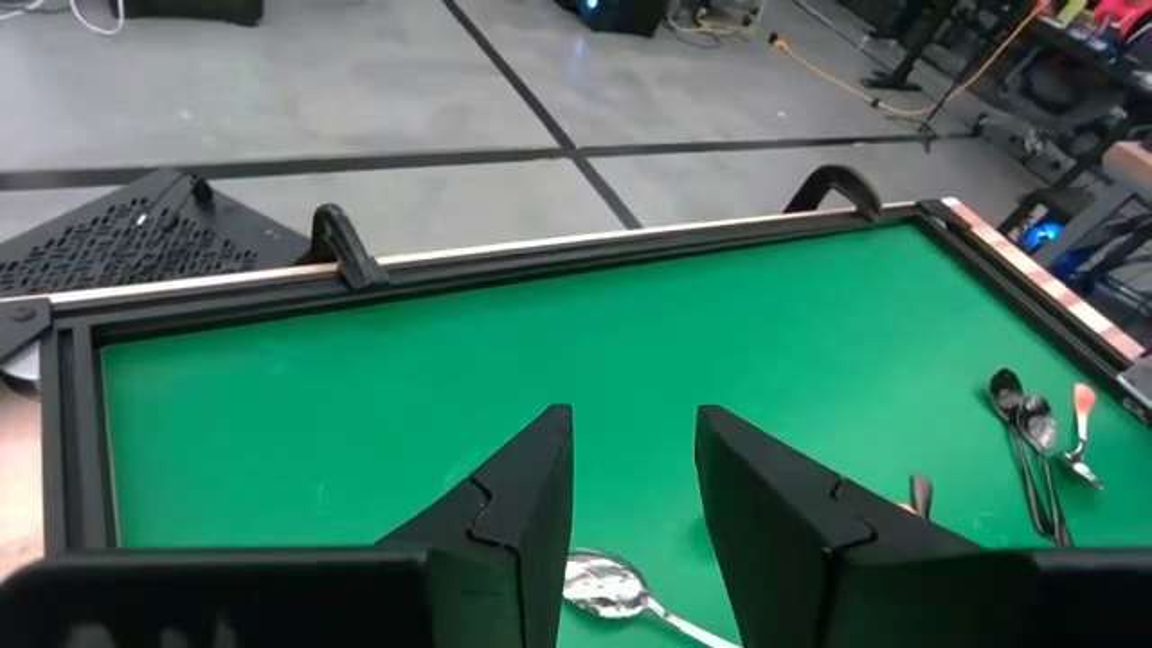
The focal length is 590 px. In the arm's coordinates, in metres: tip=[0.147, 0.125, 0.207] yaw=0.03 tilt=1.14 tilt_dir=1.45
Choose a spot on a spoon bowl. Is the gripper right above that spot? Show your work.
Spoon bowl: pixel (607, 585)
Spot straight below the gripper: below the image
Gap right in the image ≈ 0.072 m
Gap up in the image ≈ 0.052 m
Image right, in the arm's axes = (cos(yaw), sin(yaw)) = (cos(0.03), sin(0.03)) = (1.000, 0.030)
Image up, in the arm's axes = (-sin(yaw), cos(yaw)) = (-0.030, 1.000)
Move = gap right × image right + gap up × image up = 0.072 × (1.000, 0.030) + 0.052 × (-0.030, 1.000) = (0.070, 0.054) m
Goal = tip + move = (0.147, 0.125) + (0.070, 0.054) = (0.217, 0.179) m
Distance to move = √(0.070² + 0.054²) = 0.088 m
Lined up (within 0.02 m)? 0.088 ≥ 0.02, so no
